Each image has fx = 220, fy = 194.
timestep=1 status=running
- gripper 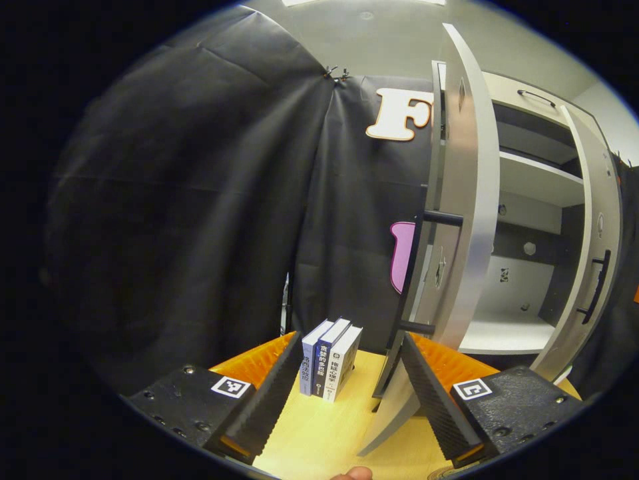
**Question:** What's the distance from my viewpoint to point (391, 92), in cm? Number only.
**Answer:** 62.3

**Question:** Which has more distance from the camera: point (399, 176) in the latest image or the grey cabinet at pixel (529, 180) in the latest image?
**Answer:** point (399, 176) in the latest image

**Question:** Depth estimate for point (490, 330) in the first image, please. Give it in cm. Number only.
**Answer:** 35.9

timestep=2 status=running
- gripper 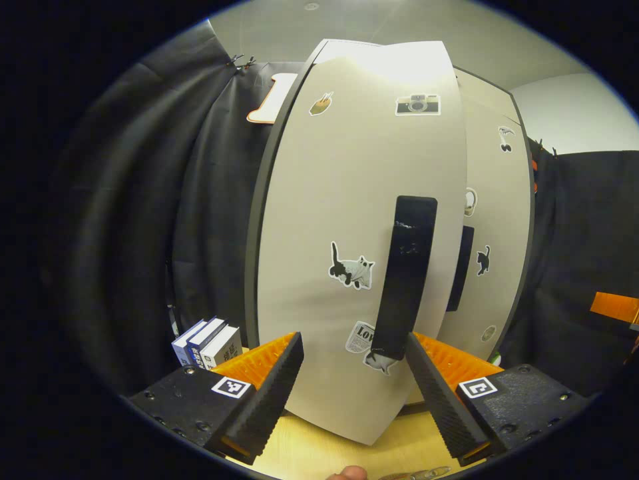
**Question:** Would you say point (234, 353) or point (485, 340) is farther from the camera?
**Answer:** point (234, 353)

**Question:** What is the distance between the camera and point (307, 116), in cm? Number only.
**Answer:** 25.5

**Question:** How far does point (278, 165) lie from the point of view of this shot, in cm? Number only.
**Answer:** 28.3

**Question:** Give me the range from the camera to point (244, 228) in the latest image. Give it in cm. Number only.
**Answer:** 65.3

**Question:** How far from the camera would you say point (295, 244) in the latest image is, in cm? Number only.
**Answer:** 25.0

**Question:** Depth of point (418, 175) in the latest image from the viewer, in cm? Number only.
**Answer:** 15.6

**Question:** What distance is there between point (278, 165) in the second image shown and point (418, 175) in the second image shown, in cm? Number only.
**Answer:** 19.9

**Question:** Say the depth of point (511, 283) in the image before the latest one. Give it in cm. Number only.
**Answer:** 43.7

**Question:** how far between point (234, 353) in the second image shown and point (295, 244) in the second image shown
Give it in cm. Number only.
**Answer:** 45.4

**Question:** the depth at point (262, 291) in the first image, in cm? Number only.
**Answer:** 61.5

